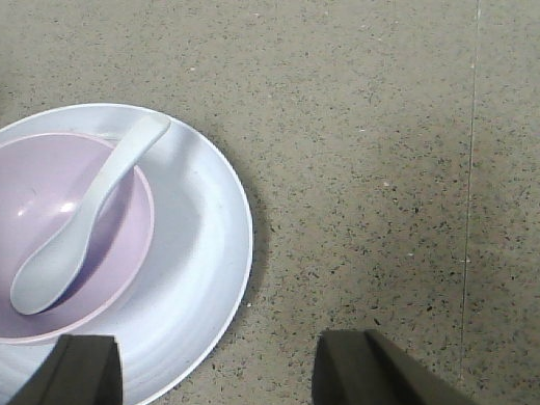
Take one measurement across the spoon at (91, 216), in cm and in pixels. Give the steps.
Real span ≈ 15.0 cm
Endpoints: (18, 310), (168, 119)
Span in the image = √((168 − 18)² + (310 − 119)²) = 243 px
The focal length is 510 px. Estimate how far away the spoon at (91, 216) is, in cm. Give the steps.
Depth = focal length × real span / span in the image = 510 × 15.0 / 243 = 31.5 cm
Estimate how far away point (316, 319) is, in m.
0.320
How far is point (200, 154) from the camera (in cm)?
35.9
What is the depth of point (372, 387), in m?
0.099
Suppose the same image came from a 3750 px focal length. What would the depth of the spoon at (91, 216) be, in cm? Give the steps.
Depth = focal length × real span / span in the image = 3750 × 15.0 / 243 = 231.5 cm
